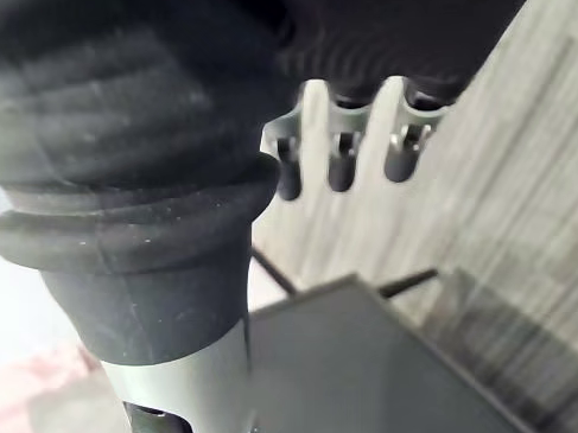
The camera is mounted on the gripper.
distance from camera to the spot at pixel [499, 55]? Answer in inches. 23.3
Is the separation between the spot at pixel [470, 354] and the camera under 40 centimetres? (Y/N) N
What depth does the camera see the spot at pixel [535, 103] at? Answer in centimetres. 56.2
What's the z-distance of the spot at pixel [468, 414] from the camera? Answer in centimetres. 45.1
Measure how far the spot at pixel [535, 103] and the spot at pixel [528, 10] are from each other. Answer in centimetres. 14.2
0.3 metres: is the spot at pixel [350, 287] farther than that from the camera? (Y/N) Y
